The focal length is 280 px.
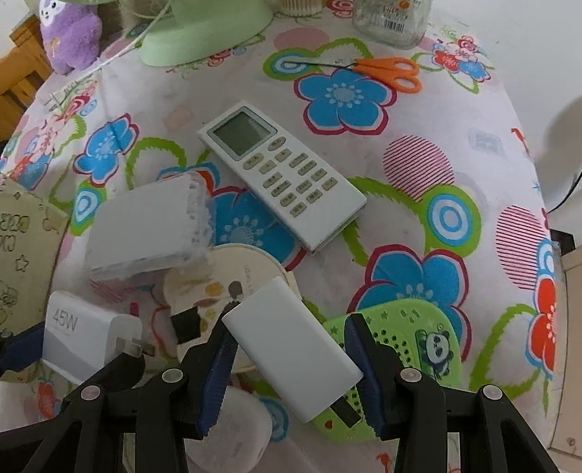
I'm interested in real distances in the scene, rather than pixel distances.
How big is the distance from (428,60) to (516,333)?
261mm

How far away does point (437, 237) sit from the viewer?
0.162 m

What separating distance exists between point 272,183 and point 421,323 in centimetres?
11.5

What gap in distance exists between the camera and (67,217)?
19.2 centimetres

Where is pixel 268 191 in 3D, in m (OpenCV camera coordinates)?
(-0.013, -0.026, 0.161)

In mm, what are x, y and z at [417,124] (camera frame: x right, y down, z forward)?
(98, -89, 194)

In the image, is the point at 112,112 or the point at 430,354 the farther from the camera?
the point at 112,112

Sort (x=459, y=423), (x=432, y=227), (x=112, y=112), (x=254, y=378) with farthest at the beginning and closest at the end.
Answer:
1. (x=112, y=112)
2. (x=432, y=227)
3. (x=254, y=378)
4. (x=459, y=423)

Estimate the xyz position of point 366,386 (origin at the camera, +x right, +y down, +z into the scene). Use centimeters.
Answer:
(2.4, 4.7, 7.9)

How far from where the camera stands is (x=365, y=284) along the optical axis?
0.156 m

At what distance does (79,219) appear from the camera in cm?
19.2

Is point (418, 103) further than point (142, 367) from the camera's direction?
Yes

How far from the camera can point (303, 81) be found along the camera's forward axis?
22.0 cm

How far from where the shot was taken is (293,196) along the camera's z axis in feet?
0.516

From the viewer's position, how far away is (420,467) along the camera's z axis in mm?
40

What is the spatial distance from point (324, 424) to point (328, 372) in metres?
0.070

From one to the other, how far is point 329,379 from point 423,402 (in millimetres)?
31

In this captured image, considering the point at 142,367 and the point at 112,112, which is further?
the point at 112,112

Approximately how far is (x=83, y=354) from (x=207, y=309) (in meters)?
0.075

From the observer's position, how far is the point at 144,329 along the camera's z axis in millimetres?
157

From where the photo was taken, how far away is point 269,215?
0.581ft

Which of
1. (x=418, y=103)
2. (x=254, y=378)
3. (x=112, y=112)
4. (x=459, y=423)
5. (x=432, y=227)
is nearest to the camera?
(x=459, y=423)

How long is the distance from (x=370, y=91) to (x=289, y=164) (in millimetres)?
113
